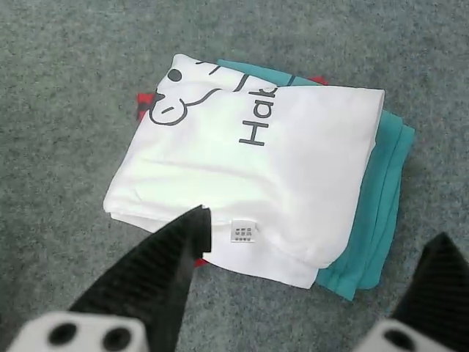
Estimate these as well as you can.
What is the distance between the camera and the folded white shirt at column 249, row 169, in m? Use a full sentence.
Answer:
Looking through the camera, the folded white shirt at column 249, row 169 is about 0.215 meters away.
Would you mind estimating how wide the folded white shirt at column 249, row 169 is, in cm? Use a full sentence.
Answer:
From the image, the width of the folded white shirt at column 249, row 169 is estimated at 15.7 centimeters.
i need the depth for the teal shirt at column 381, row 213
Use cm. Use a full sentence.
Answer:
From where the picture was taken, the teal shirt at column 381, row 213 is about 23.3 centimeters away.
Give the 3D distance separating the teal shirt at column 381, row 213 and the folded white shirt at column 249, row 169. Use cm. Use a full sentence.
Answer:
The teal shirt at column 381, row 213 and the folded white shirt at column 249, row 169 are 10.0 centimeters apart.
